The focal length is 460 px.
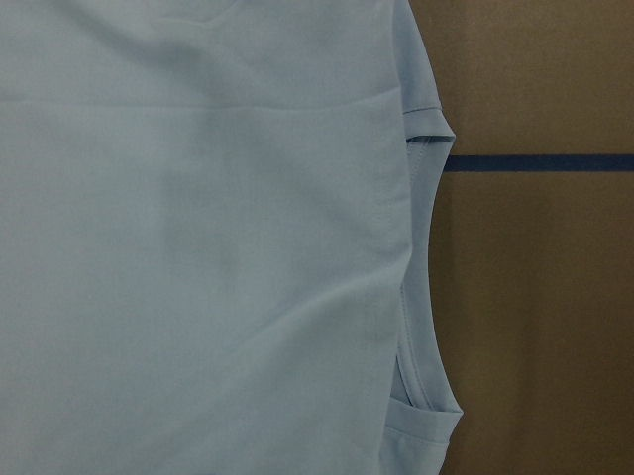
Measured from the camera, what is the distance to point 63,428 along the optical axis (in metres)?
0.306

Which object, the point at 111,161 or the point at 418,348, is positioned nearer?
the point at 418,348

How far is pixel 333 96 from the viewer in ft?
0.949

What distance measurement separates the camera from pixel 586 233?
25.9 cm

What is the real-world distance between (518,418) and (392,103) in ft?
0.650

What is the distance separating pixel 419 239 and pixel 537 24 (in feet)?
0.479

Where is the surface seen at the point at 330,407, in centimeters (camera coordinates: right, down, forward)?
(0.7, 10.3, 27.6)

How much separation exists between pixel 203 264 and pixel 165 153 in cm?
7.9

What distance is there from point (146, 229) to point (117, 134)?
0.230ft

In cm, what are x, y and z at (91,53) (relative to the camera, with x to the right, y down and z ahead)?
(-16.0, -12.9, 32.3)

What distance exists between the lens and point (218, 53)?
30.5 centimetres

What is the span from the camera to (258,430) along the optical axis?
0.283 metres

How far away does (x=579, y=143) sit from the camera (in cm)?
26.2

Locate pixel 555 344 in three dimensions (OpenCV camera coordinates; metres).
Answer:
(0.133, 0.061, 0.258)

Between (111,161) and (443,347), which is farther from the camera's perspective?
(111,161)

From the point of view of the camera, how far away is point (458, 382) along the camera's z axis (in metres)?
0.266

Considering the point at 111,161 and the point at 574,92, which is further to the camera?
the point at 111,161

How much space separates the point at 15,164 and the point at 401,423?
31.7 centimetres

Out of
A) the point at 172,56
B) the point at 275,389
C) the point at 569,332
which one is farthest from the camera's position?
the point at 172,56

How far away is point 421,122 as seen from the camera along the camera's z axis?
27.8 centimetres

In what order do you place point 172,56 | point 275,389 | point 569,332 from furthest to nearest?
point 172,56
point 275,389
point 569,332

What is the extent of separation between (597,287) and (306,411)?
0.599 ft

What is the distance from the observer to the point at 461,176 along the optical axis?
273 mm
